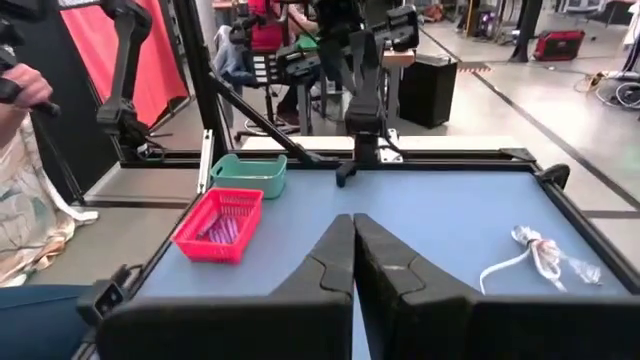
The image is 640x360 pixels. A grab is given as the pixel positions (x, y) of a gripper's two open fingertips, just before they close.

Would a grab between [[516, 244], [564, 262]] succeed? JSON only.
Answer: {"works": true}

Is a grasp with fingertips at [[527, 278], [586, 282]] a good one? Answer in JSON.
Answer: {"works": false, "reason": "slips"}

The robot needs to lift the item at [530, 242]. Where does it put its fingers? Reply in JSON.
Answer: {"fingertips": [[519, 252], [561, 257]]}

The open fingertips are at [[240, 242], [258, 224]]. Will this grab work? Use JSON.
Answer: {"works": false, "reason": "too_narrow"}

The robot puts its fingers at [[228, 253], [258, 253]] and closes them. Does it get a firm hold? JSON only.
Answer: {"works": false, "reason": "off_balance"}

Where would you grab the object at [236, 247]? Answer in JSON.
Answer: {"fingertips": [[235, 232], [264, 232]]}

